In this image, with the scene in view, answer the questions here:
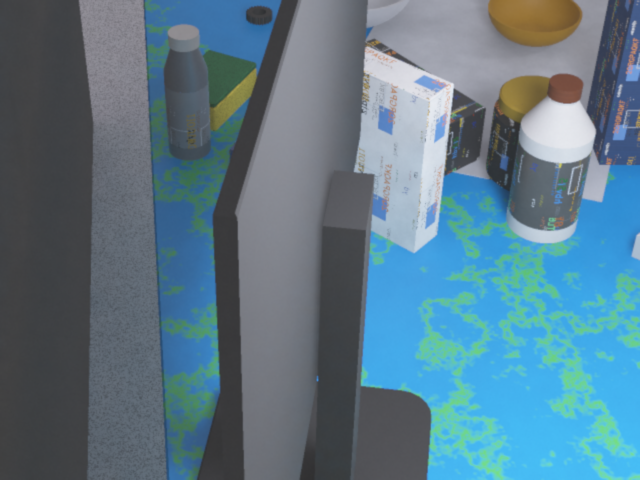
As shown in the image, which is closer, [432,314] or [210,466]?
[210,466]

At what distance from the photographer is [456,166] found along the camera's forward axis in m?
1.189

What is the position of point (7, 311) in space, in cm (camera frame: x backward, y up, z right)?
(-100.7, -6.1, -26.8)

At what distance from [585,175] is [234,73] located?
40.1 cm

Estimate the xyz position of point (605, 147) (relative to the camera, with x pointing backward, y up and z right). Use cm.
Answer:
(-119.3, 9.4, 29.0)

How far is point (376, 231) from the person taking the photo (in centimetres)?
111.2

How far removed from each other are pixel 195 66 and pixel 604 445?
1.717 ft

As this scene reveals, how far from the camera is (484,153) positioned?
121.9 cm

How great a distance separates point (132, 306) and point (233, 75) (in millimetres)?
772

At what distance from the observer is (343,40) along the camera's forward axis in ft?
2.324

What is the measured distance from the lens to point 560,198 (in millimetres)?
1075

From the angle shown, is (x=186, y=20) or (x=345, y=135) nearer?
(x=345, y=135)

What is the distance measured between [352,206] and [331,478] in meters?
0.224

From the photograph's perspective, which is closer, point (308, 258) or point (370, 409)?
point (308, 258)

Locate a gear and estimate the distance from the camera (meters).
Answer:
(259, 15), 1.416 meters

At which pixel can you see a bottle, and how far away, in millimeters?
[186,95], 1148 millimeters

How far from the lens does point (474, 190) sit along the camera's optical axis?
1170 millimetres

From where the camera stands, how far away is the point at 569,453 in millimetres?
910

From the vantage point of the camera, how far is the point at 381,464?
2.901ft
